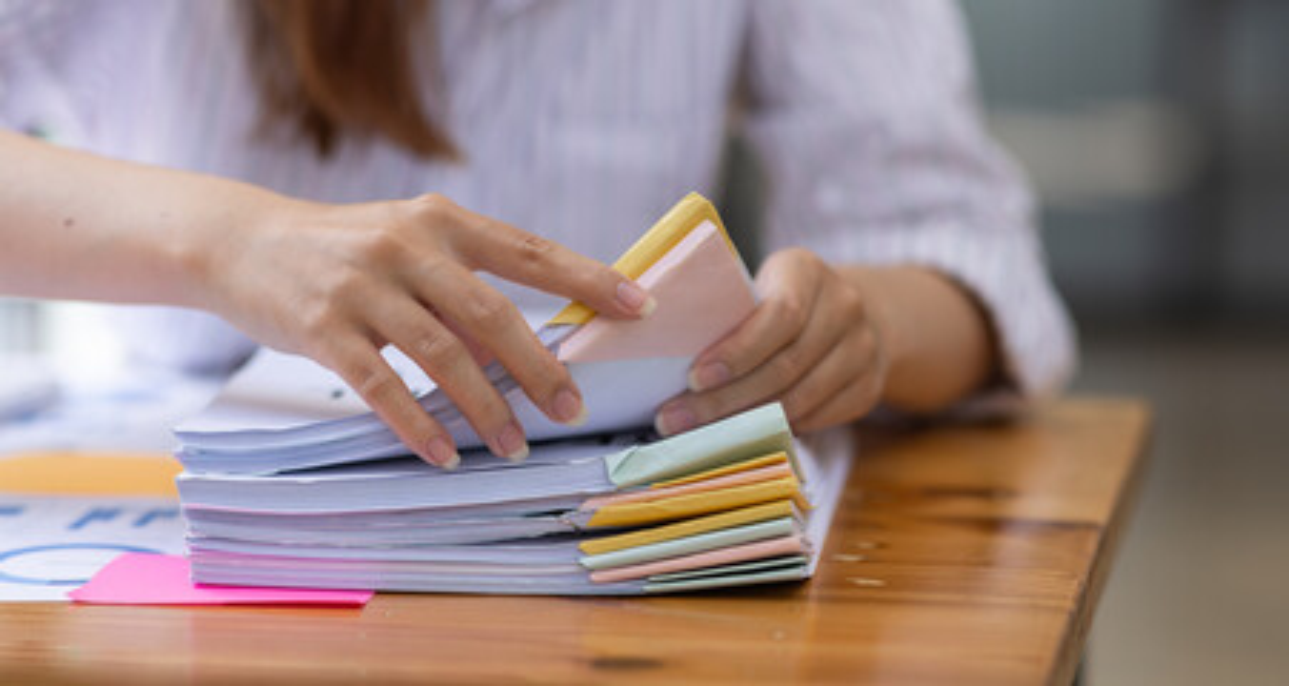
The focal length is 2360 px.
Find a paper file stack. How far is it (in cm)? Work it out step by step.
Pixel: (538, 510)
Opposite edges: (184, 510), (835, 435)
Size in pixels = sqrt((835 - 184)^2 + (510 - 435)^2) = 655 px
True size ≈ 24.4 cm
Distance = focal length * true size / size in pixels = 2360 * 24.4 / 655 = 87.9 cm
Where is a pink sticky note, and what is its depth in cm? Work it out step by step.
Pixel: (184, 593)
Opposite edges: (70, 593), (370, 598)
Size in pixels = sqrt((370 - 70)^2 + (598 - 593)^2) = 300 px
True size ≈ 11.1 cm
Distance = focal length * true size / size in pixels = 2360 * 11.1 / 300 = 87.3 cm
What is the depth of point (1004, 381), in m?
1.294
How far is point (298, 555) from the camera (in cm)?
87.3
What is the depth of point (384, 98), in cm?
119.2
